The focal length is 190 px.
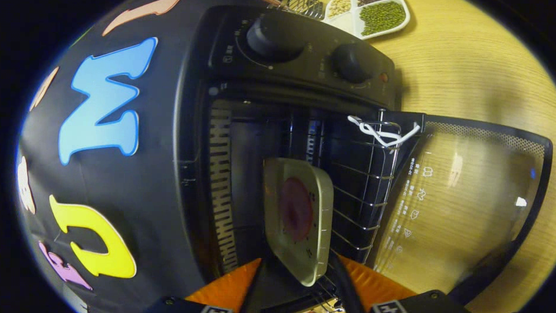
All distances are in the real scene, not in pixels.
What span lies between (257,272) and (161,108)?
1.176 ft

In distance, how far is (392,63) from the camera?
0.467ft

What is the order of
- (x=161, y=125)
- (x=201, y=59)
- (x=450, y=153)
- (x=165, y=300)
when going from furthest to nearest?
1. (x=161, y=125)
2. (x=450, y=153)
3. (x=201, y=59)
4. (x=165, y=300)

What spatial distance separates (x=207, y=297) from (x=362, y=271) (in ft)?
0.34

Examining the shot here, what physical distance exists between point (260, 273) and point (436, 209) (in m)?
0.17

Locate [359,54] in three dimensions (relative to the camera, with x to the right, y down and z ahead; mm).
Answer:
(56, -88, 110)

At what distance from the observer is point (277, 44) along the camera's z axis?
0.295 feet

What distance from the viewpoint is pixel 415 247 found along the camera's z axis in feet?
0.43

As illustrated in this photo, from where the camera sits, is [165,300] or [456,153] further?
[456,153]

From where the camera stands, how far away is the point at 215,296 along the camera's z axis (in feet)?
0.24

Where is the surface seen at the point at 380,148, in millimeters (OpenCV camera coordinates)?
(76, -9, 128)

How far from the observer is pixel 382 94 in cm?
14.2

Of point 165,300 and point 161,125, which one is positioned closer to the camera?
point 165,300

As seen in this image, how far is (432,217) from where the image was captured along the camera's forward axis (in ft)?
0.40

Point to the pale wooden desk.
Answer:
[476,66]

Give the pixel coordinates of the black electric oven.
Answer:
(223, 142)

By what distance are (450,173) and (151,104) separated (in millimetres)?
461

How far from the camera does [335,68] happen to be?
0.12m

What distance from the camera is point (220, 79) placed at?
9.5 cm
